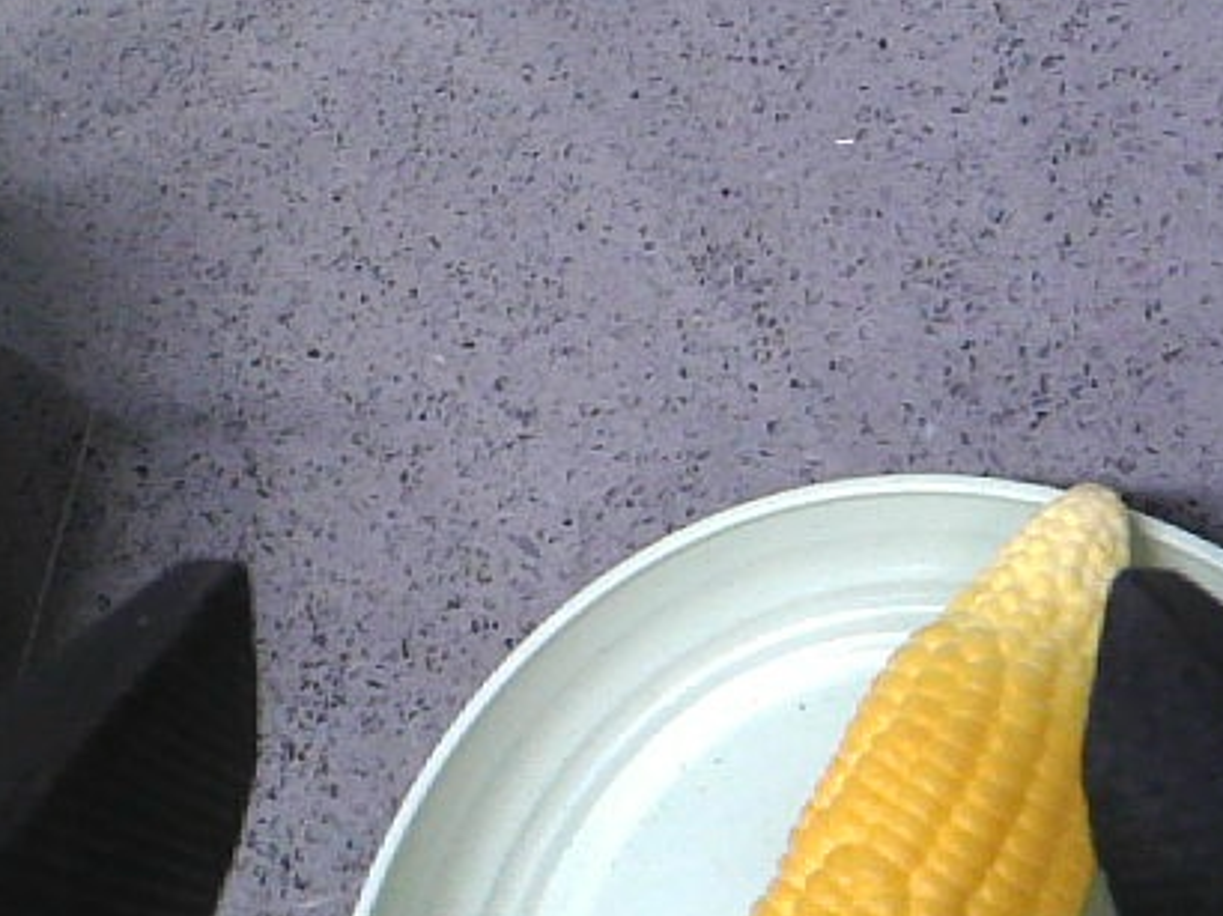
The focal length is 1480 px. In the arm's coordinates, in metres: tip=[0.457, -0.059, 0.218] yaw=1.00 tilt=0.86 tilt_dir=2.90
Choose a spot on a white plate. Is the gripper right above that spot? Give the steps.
White plate: at (577, 857)
Spot straight below the gripper: (938, 818)
Error right in the image ≈ -0.072 m
Error up in the image ≈ -0.001 m
Image right, in the arm's axes = (cos(yaw), sin(yaw)) = (cos(1.00), sin(1.00)) = (0.540, 0.841)
Image up, in the arm's axes = (-sin(yaw), cos(yaw)) = (-0.841, 0.540)
Move = error right · image right + error up · image up = -0.072 · (0.540, 0.841) + (-0.001) · (-0.841, 0.540) = (-0.038, -0.061) m
Goal = tip + move = (0.457, -0.059) + (-0.038, -0.061) = (0.419, -0.120) m
Length of the move = √((-0.038)² + (-0.061)²) = 0.072 m
Lined up (within 0.02 m)? 0.072 ≥ 0.02, so no
